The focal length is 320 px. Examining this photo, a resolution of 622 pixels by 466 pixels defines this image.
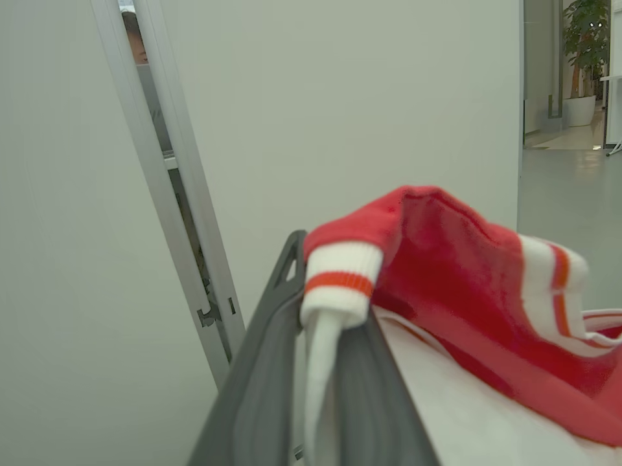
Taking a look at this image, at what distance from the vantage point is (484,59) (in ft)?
2.194

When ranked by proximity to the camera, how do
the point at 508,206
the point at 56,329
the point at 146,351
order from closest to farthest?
the point at 56,329
the point at 146,351
the point at 508,206

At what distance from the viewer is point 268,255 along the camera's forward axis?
1.917 ft

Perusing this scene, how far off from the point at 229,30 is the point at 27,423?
26.70 inches

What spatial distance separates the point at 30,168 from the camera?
0.394 meters

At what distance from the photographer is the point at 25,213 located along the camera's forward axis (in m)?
0.401

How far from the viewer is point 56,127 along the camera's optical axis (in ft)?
1.308

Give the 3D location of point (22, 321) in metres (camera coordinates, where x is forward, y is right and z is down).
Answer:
(0.424, -0.408, 0.127)

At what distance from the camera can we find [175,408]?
55.6cm

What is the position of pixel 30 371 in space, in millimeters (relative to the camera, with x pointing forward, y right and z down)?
(440, -412, 204)

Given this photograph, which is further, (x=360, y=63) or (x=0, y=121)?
(x=360, y=63)

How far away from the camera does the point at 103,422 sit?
50.2 cm

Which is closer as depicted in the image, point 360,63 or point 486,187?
point 360,63

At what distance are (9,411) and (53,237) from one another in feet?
0.899

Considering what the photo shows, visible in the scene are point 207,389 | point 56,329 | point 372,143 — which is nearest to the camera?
point 56,329

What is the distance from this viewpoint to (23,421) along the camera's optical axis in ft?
1.463

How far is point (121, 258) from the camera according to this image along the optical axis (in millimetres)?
469

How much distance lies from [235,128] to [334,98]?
0.649 feet

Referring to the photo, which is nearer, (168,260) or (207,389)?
(168,260)

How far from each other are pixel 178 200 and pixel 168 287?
0.144m

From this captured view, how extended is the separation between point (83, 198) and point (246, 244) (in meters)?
0.256

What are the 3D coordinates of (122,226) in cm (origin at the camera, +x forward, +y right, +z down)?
(46.0, -28.2, -1.0)

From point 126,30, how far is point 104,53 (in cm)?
4.3
